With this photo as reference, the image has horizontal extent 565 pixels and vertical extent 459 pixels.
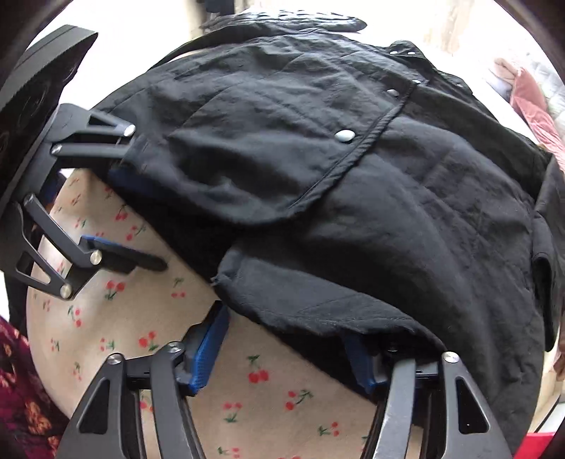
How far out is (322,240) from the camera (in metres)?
0.117

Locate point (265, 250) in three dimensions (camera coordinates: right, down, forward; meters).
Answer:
(-0.011, 0.001, 0.123)

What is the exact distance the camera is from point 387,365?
0.218ft

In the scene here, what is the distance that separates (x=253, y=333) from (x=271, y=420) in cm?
5.7

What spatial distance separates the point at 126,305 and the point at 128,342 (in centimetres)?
2.5

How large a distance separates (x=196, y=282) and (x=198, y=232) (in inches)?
1.27

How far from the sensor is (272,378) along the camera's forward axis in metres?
0.112

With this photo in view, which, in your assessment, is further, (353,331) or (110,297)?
(110,297)

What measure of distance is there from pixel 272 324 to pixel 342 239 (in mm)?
57

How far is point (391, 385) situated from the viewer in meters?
0.054

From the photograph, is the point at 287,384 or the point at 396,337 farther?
the point at 287,384

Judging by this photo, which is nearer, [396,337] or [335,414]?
[396,337]

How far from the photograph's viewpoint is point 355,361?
0.078 metres

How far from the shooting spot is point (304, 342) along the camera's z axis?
0.120m

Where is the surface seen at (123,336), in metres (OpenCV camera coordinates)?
(-0.106, 0.058, 0.106)

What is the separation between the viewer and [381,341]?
78mm

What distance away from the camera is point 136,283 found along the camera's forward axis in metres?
0.124
